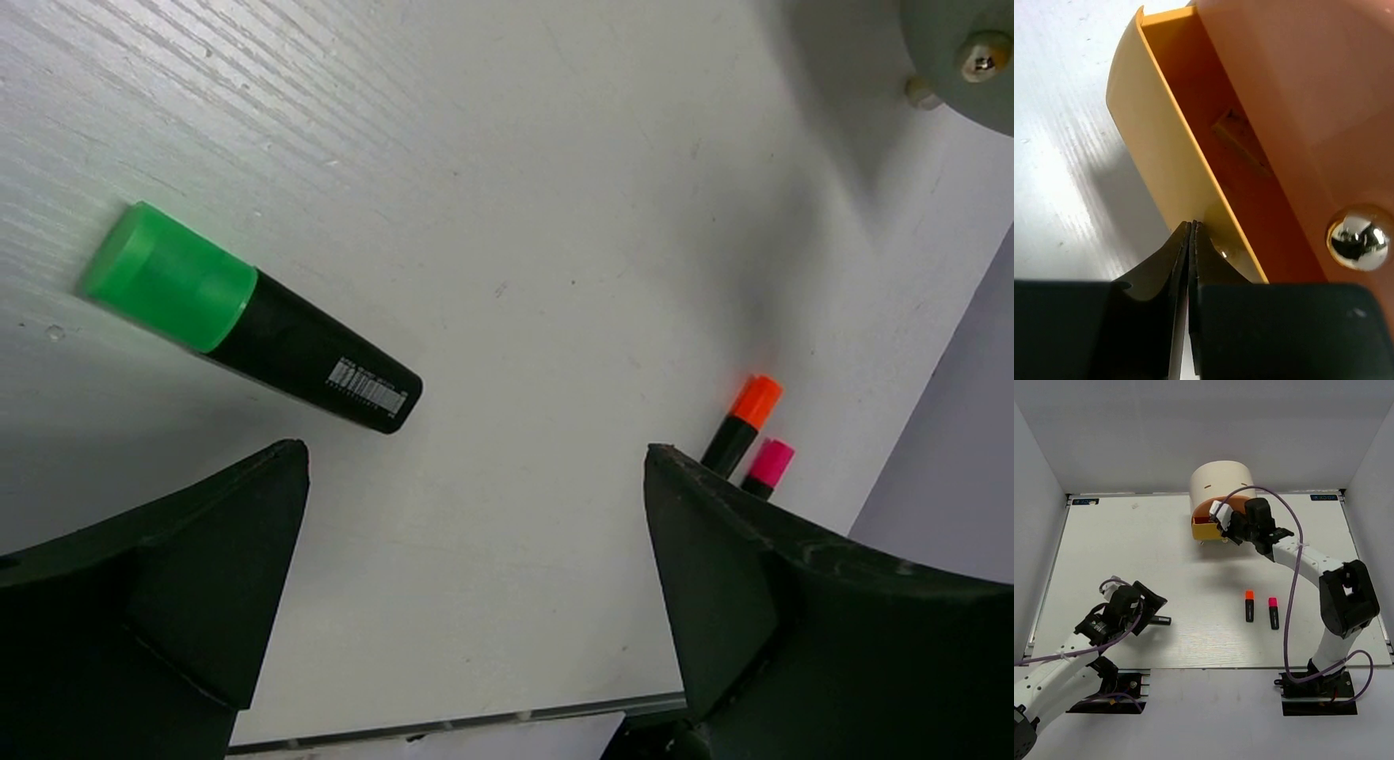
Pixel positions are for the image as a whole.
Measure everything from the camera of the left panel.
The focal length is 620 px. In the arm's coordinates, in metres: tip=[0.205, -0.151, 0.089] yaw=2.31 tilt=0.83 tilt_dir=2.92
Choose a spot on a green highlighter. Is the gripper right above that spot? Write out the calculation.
Green highlighter: at (246, 322)
Going straight down, the gripper lands at: (340, 375)
Error right in the image ≈ -0.026 m
Error up in the image ≈ 0.024 m
Image right, in the arm's axes = (cos(yaw), sin(yaw)) = (cos(2.31), sin(2.31)) = (-0.674, 0.739)
Image up, in the arm's axes = (-sin(yaw), cos(yaw)) = (-0.739, -0.674)
Move = error right × image right + error up × image up = -0.026 × (-0.674, 0.739) + 0.024 × (-0.739, -0.674) = (0.000, -0.035) m
Goal = tip + move = (0.205, -0.151) + (0.000, -0.035) = (0.205, -0.186) m
Length of the move = √(0.000² + (-0.035)²) = 0.035 m
Lined up (within 0.02 m)? 0.035 ≥ 0.02, so no
